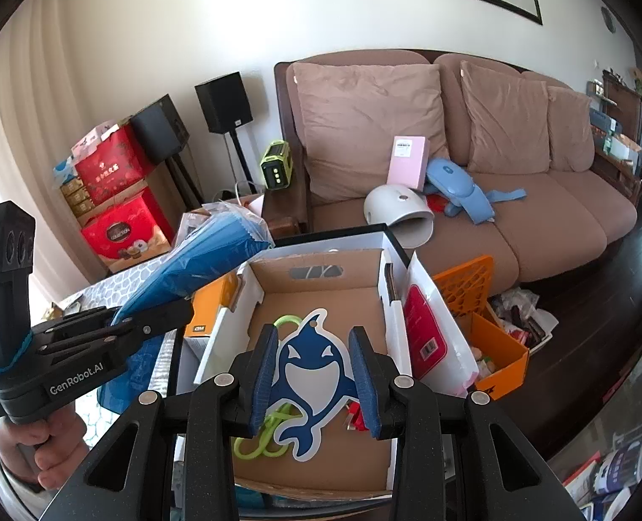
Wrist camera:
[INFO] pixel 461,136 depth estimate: 853 mm.
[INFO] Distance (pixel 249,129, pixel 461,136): 907 mm.
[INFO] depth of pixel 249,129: 1026 mm.
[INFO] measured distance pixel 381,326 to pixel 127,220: 862 mm.
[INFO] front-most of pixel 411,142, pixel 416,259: Pixel 416,259.
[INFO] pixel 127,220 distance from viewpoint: 699 mm.
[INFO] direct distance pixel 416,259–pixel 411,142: 597 mm.
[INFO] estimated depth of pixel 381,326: 284 mm.
